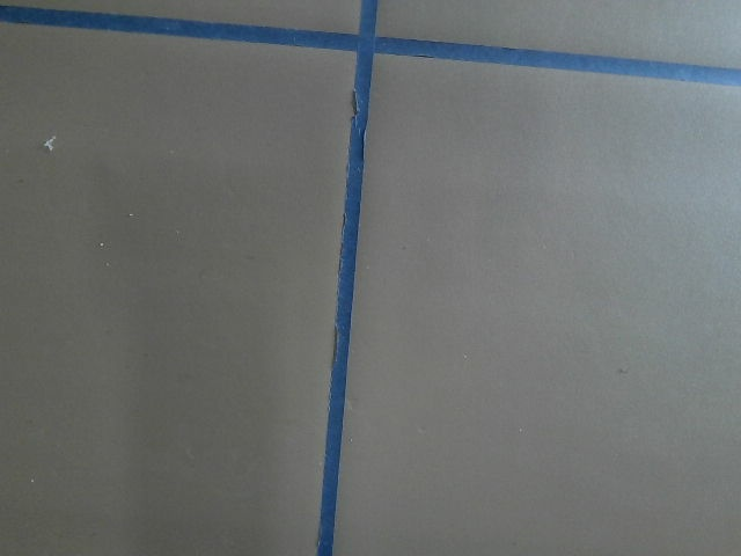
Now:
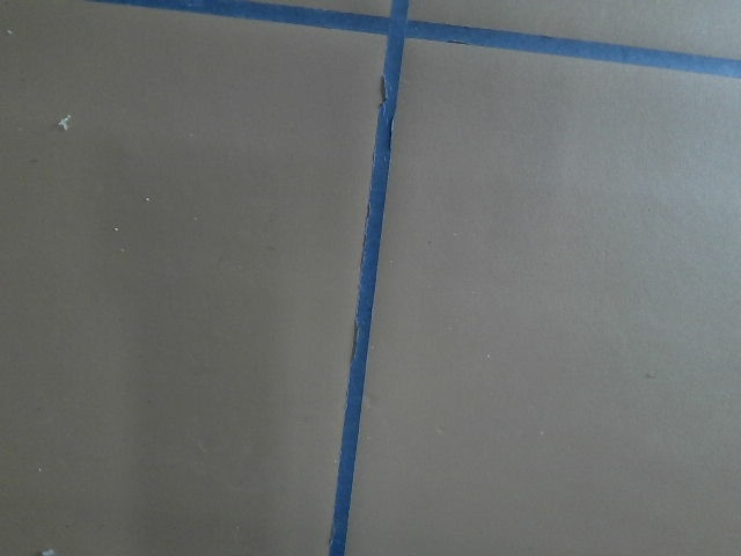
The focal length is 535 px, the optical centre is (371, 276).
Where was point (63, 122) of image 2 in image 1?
[48, 143]
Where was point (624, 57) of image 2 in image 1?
[584, 65]
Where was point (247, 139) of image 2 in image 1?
[225, 154]
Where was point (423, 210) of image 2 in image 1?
[397, 217]
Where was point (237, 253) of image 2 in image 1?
[219, 263]
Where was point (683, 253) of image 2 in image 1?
[649, 251]
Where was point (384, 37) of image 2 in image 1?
[354, 53]
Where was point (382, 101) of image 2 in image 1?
[354, 114]
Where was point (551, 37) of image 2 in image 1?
[513, 49]
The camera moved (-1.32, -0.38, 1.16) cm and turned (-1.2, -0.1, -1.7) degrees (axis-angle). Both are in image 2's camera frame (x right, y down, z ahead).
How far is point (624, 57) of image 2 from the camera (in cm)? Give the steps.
In image 1: (584, 65)
Lens distortion: small
Without the rotation = (584, 65) rotated by (1.2, 0.1, 1.7) degrees = (593, 58)
Disparity in x = 593 - 624 = -31 px
Pixels from centre = 593 - 371 = 222 px
Depth = (focal length * move right - pixels from centre * move ahead) / disparity = (535 * (-1.32) - 222 * 1.16) / (-31) = (-706.2 - 257.52) / (-31) = -963.72 / (-31) = 31.1 cm
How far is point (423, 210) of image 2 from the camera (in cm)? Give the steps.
In image 1: (397, 217)
Lens distortion: small
Without the rotation = (397, 217) rotated by (1.2, 0.1, 1.7) degrees = (400, 206)
Disparity in x = 400 - 423 = -23 px
Pixels from centre = 400 - 371 = 29 px
Depth = (focal length * move right - pixels from centre * move ahead) / disparity = (535 * (-1.32) - 29 * 1.16) / (-23) = (-706.2 - 33.64) / (-23) = -739.84 / (-23) = 32.2 cm
